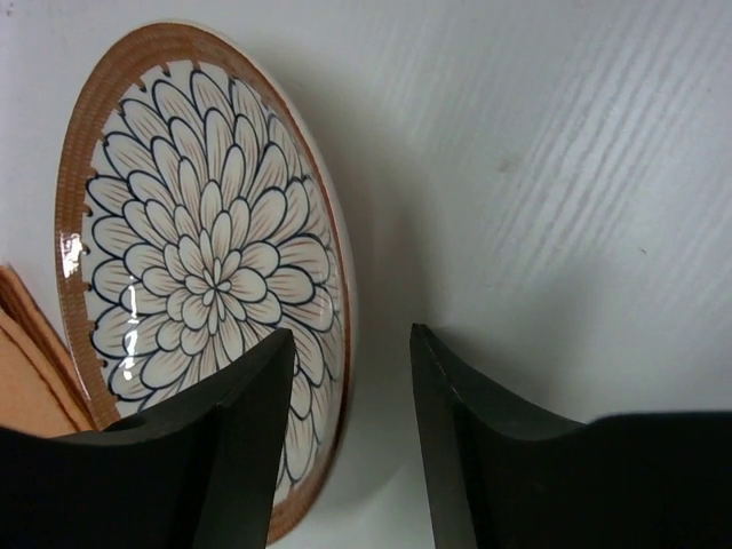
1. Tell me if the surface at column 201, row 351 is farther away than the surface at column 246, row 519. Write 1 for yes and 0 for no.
1
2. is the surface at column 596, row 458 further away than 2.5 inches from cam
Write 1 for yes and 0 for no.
0
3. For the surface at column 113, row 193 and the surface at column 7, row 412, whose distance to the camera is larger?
the surface at column 7, row 412
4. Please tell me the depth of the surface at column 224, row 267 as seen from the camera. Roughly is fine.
8 inches
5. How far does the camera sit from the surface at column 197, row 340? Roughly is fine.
9 inches
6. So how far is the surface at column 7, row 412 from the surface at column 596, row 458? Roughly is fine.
20 inches
